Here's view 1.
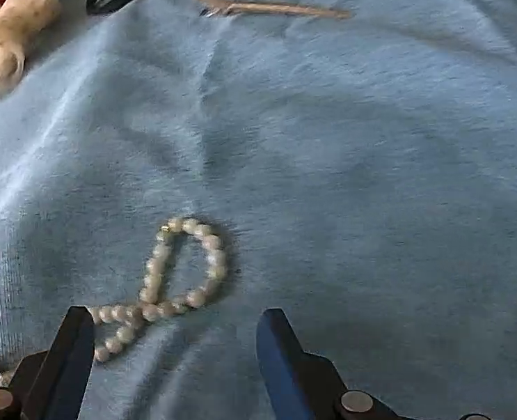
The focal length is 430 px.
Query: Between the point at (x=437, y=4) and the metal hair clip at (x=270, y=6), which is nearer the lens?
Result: the point at (x=437, y=4)
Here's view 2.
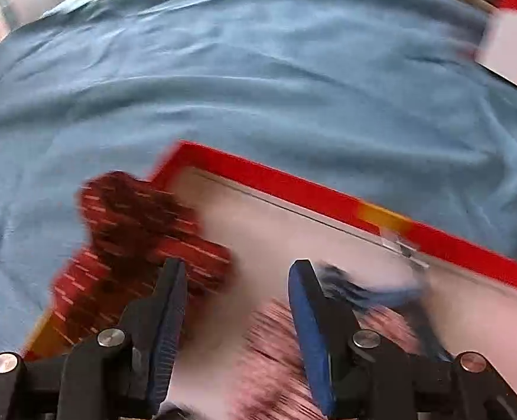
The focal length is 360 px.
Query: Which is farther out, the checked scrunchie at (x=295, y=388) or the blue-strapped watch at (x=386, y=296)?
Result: the blue-strapped watch
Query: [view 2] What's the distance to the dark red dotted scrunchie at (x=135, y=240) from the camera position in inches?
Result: 6 inches
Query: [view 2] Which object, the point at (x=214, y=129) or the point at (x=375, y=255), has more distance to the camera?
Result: the point at (x=214, y=129)
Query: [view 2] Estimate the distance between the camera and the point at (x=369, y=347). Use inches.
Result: 3 inches
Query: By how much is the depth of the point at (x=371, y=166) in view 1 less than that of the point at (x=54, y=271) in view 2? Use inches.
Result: 2 inches
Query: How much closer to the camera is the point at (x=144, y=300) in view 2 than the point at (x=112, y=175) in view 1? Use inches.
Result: 3 inches
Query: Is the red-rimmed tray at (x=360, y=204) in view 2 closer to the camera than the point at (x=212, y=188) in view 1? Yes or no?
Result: no
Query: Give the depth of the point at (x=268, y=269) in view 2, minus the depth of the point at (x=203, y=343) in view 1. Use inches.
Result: 2 inches
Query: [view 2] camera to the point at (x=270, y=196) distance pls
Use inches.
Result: 8 inches
